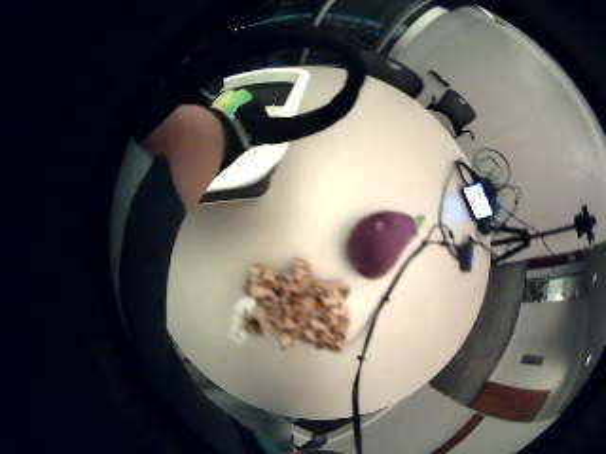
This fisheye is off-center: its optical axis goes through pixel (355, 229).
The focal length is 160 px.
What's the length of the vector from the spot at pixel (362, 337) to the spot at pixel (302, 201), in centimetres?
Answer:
roughly 25.6 cm
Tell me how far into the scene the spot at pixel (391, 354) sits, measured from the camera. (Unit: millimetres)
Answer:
Depth: 234 mm.
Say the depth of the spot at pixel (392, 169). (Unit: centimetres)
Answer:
Looks like 31.7 cm.
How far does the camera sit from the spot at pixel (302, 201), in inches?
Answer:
Approximately 9.4 in.
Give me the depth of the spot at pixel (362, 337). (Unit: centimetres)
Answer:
Approximately 23.0 cm.
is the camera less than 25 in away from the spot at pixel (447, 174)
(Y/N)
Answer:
Y
